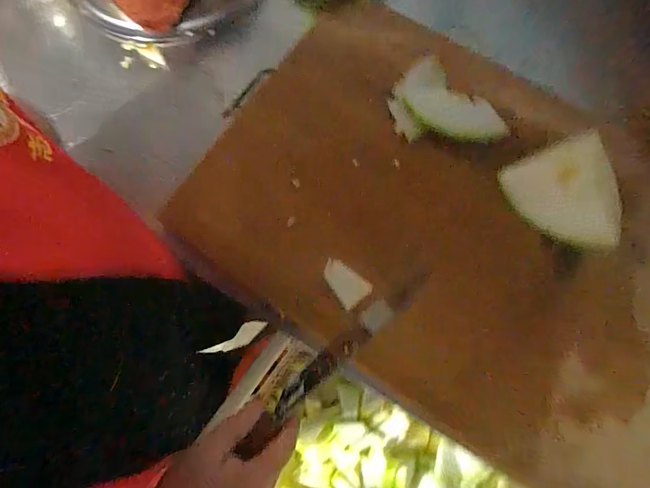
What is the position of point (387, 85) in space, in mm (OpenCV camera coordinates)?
(82, -208, 512)

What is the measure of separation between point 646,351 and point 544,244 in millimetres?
154

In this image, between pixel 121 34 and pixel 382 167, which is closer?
pixel 382 167

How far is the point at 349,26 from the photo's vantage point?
538 mm

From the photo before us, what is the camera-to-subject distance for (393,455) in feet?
2.168

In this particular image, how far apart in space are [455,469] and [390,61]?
64.3 centimetres

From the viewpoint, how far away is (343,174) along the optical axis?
504 millimetres

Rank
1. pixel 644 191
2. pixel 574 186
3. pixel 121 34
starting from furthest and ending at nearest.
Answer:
1. pixel 121 34
2. pixel 644 191
3. pixel 574 186

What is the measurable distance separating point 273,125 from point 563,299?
0.424 meters

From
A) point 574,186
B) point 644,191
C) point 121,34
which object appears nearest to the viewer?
point 574,186

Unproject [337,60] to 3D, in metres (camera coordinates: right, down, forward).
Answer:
(0.017, -0.250, 0.529)

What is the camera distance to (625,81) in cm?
48.4

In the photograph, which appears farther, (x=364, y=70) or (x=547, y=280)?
(x=364, y=70)

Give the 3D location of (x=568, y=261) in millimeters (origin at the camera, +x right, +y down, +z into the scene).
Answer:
(293, 21, 469)

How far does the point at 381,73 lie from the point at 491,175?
0.198m

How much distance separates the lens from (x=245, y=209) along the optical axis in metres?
0.502

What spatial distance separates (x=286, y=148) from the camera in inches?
20.49

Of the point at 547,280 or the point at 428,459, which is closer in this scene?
the point at 547,280

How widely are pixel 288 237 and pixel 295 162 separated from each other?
10.3 cm

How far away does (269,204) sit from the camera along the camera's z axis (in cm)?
50.3

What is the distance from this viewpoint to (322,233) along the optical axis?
0.489m

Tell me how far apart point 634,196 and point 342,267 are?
361 mm

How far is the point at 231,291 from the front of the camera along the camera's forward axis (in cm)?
46.9
